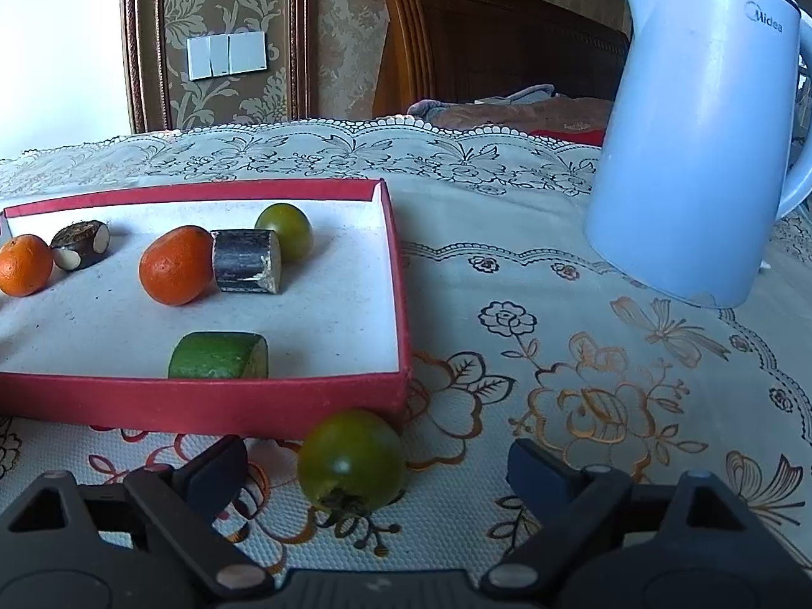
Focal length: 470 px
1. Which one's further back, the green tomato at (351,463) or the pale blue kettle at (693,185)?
The pale blue kettle.
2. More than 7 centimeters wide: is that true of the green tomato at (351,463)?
No.
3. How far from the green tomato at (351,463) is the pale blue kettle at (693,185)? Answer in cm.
26.0 centimeters.
